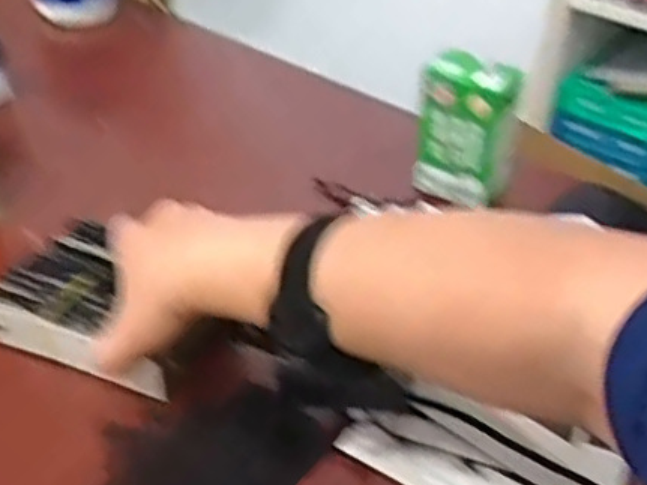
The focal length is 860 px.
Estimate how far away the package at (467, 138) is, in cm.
64.3
